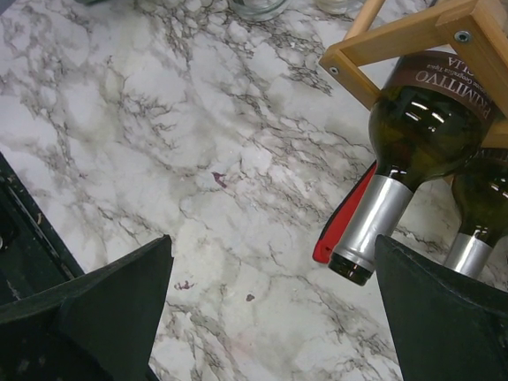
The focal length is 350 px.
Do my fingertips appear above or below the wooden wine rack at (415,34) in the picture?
below
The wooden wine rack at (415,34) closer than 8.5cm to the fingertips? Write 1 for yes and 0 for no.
0
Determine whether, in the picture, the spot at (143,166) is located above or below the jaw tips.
above
